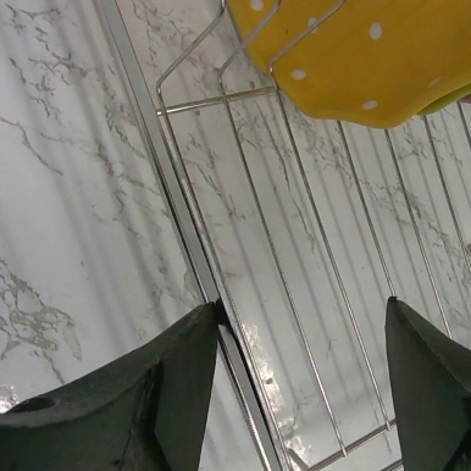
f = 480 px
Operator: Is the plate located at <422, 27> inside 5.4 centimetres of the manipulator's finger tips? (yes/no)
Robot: No.
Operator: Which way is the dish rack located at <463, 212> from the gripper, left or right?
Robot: Right.
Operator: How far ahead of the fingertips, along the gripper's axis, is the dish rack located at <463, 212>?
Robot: 14.9 centimetres.
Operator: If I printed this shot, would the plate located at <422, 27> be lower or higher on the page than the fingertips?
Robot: Higher.
